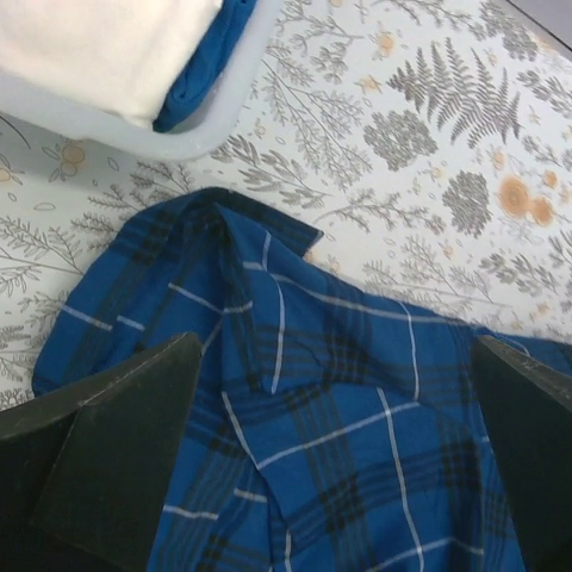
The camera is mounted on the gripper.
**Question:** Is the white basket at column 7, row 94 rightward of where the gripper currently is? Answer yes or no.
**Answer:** No

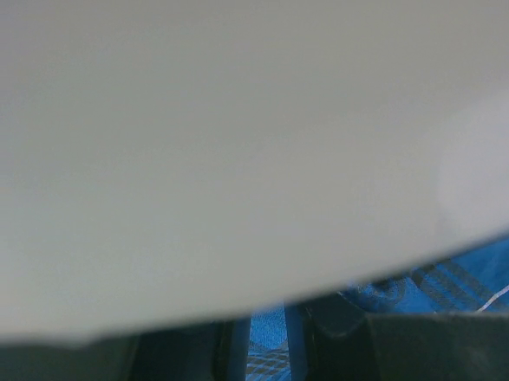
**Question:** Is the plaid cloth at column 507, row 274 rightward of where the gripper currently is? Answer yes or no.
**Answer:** Yes

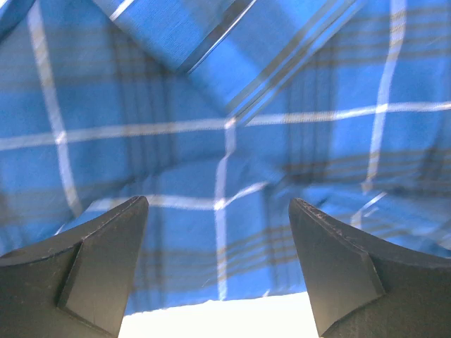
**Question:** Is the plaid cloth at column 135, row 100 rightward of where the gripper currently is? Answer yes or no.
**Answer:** No

